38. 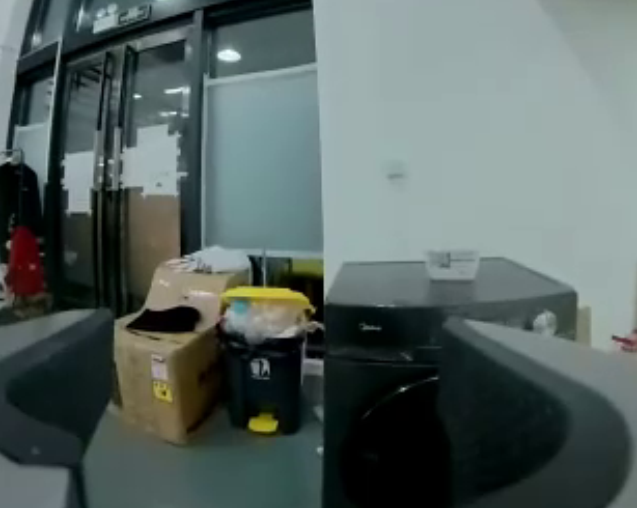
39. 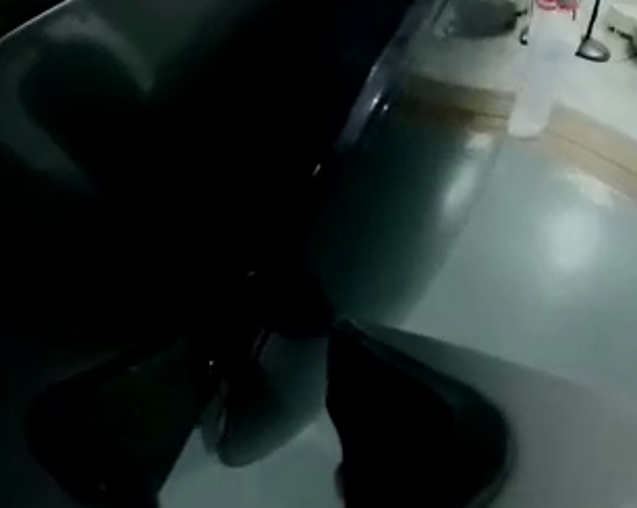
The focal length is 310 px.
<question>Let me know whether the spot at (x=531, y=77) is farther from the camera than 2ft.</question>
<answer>Yes</answer>
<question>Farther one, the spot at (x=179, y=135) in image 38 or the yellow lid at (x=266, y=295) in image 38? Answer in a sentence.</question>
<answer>Of the spot at (x=179, y=135) in image 38 and the yellow lid at (x=266, y=295) in image 38, the one with the larger depth is the spot at (x=179, y=135) in image 38.</answer>
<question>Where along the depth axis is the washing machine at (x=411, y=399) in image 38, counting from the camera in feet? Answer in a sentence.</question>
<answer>The picture puts the washing machine at (x=411, y=399) in image 38 at a depth of 2.4ft.</answer>
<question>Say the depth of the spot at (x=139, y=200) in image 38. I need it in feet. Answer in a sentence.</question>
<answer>The scene depth at the spot at (x=139, y=200) in image 38 is 7.0ft.</answer>
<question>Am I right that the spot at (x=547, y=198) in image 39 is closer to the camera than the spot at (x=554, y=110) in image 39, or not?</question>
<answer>Yes</answer>
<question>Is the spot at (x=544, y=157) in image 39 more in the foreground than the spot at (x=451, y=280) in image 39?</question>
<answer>No</answer>
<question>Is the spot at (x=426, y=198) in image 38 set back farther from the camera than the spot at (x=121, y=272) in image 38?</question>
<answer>No</answer>
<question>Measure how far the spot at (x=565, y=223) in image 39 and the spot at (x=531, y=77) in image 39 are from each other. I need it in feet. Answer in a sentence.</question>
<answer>The estimated distance from the spot at (x=531, y=77) in image 39 to the spot at (x=565, y=223) in image 39 is 1.6ft.</answer>
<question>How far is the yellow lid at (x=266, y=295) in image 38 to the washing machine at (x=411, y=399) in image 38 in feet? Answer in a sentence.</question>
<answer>The distance from the yellow lid at (x=266, y=295) in image 38 to the washing machine at (x=411, y=399) in image 38 is 2.6ft.</answer>
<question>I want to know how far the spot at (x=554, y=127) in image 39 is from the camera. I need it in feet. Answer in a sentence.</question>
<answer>The camera is separated from the spot at (x=554, y=127) in image 39 by 3.5ft.</answer>
